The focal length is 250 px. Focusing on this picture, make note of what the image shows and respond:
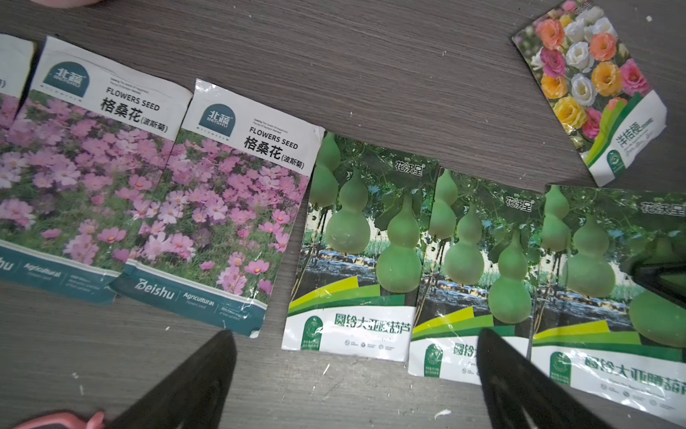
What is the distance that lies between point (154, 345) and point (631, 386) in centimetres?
43.6

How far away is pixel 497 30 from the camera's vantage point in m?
0.242

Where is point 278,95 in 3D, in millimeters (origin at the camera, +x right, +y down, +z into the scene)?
(-56, -98, 215)

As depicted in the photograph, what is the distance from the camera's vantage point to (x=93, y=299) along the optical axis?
19.2cm

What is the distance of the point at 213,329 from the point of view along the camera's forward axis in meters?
0.204

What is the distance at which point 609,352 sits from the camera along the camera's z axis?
241 millimetres

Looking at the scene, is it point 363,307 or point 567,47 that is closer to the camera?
point 363,307

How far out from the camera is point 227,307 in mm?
204

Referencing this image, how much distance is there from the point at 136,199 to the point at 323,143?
152 mm

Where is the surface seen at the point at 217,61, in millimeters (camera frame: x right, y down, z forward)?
(-107, -122, 210)

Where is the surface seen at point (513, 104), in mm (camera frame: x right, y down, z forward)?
(172, -103, 241)

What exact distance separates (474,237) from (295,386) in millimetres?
196

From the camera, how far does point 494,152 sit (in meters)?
0.236

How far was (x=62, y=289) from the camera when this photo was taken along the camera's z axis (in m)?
0.190

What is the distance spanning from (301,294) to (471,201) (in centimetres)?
17.2

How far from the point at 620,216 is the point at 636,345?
0.121 metres

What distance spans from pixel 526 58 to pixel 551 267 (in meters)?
0.197

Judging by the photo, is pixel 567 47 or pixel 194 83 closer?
pixel 194 83

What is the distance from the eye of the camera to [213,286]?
20.3cm

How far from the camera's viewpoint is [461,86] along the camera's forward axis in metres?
0.235
